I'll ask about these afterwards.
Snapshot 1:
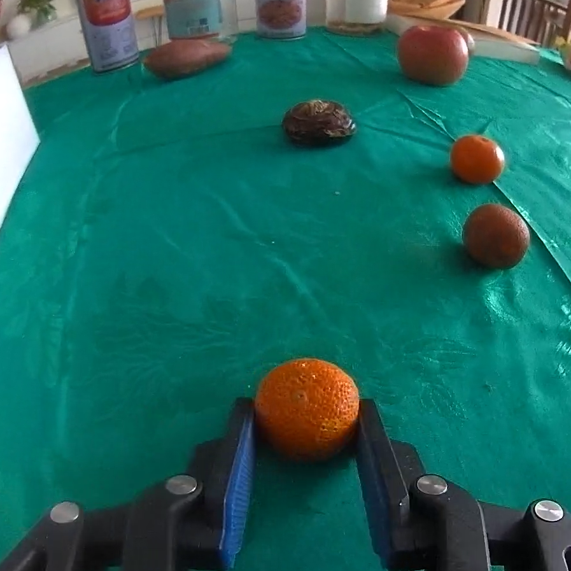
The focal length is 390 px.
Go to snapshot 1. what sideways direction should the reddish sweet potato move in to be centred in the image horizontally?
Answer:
right
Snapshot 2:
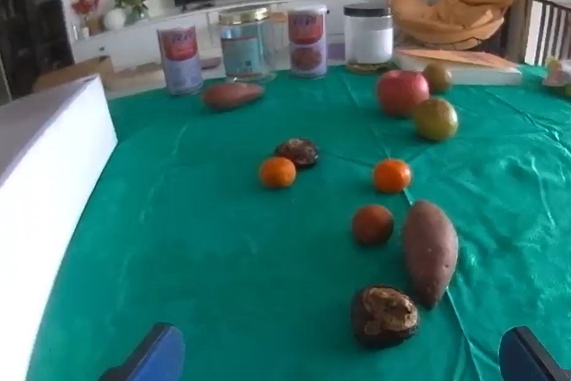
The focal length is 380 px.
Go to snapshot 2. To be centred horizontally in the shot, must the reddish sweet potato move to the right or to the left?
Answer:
left
